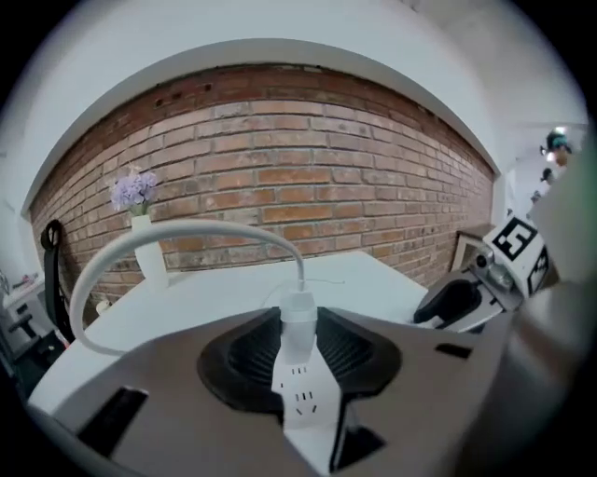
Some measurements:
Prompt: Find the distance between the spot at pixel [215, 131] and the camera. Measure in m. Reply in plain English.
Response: The range from the camera to the spot at pixel [215, 131] is 0.337 m.

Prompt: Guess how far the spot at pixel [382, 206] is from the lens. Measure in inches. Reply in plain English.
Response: Measured from the camera, the spot at pixel [382, 206] is 20.1 in away.

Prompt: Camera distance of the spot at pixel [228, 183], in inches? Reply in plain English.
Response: In camera coordinates, the spot at pixel [228, 183] has a depth of 15.2 in.

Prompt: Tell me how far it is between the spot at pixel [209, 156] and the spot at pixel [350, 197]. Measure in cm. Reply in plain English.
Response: The real-world distance between the spot at pixel [209, 156] and the spot at pixel [350, 197] is approximately 48.3 cm.

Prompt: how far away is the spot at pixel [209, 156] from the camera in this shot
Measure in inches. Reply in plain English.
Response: Relative to the camera, the spot at pixel [209, 156] sits at a depth of 13.9 in.

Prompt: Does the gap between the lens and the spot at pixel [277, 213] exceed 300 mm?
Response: yes

